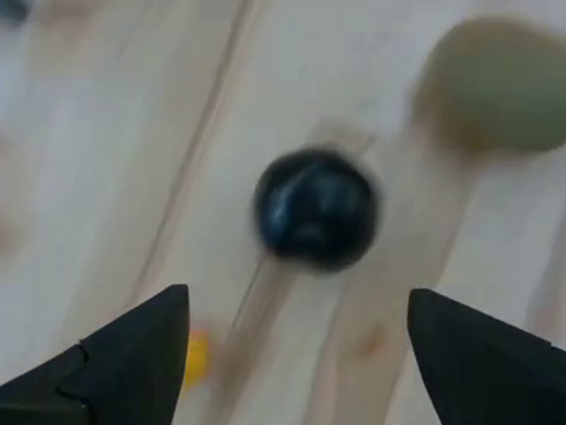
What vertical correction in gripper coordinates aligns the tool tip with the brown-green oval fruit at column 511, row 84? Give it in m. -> It's 0.045 meters up in the gripper's frame.
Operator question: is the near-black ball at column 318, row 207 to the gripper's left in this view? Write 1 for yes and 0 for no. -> 0
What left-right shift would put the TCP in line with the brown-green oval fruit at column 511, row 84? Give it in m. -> 0.092 meters right, approximately.
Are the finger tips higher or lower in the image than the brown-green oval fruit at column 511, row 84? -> The finger tips are lower in the image.
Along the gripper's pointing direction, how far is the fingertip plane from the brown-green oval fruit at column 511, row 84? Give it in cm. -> That'd be 9.8 centimeters.
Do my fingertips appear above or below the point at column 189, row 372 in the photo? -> The fingertips appear above the point at column 189, row 372 in the photo.
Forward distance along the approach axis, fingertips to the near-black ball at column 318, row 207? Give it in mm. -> I'd say 87 millimeters.
